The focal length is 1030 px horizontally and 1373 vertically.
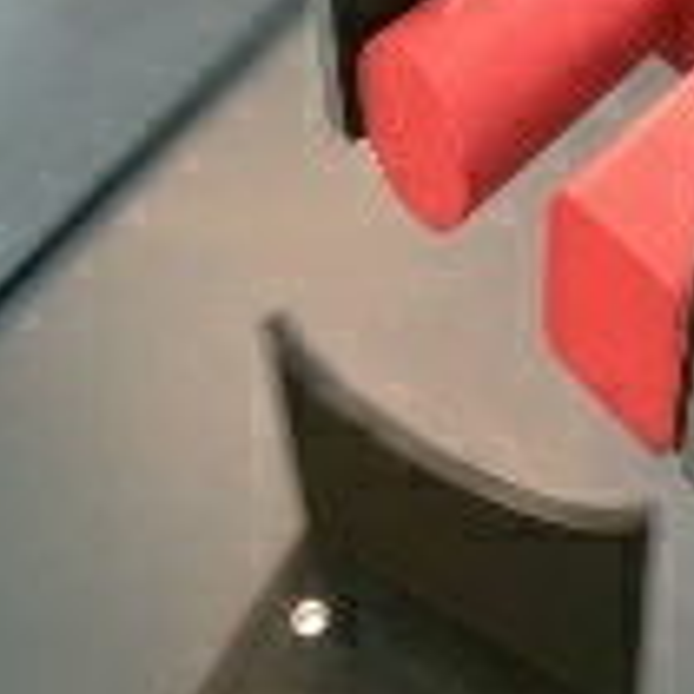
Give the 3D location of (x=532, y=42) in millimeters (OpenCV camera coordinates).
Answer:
(27, -33, 150)

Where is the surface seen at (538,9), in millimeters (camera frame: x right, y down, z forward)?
(28, -37, 152)

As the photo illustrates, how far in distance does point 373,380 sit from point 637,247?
0.889 ft

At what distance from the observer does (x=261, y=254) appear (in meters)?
0.439

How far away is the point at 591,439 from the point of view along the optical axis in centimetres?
35.9

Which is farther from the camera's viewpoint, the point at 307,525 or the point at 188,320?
the point at 188,320

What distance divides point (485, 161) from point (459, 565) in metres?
0.166

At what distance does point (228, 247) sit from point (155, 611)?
13.9cm

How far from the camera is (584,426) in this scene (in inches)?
14.26

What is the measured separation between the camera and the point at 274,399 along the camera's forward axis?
0.391m

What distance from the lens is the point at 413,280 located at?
0.418 m

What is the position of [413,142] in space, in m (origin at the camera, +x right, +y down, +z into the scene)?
(0.010, -0.022, 0.153)

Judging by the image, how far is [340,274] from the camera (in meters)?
0.427

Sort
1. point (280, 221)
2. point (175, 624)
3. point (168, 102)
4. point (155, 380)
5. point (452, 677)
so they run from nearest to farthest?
point (452, 677)
point (175, 624)
point (155, 380)
point (280, 221)
point (168, 102)

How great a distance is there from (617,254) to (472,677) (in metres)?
0.199

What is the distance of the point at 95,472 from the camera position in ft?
1.258

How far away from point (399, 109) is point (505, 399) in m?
0.232

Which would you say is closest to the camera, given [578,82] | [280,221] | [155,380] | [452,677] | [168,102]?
[578,82]

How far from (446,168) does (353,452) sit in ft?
0.529

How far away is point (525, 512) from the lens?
0.885 ft

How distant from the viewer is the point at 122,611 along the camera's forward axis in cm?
34.6

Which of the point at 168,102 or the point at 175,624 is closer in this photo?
the point at 175,624

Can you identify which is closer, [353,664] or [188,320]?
[353,664]
